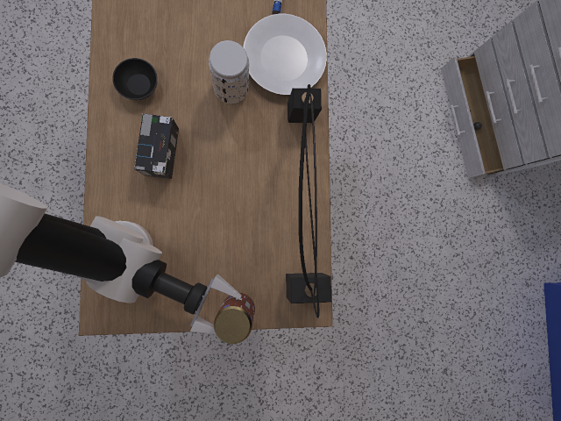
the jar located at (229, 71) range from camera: 72.9cm.
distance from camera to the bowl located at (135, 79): 84.6cm.
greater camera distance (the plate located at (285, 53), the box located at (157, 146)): The plate.
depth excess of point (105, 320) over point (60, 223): 22.8cm.
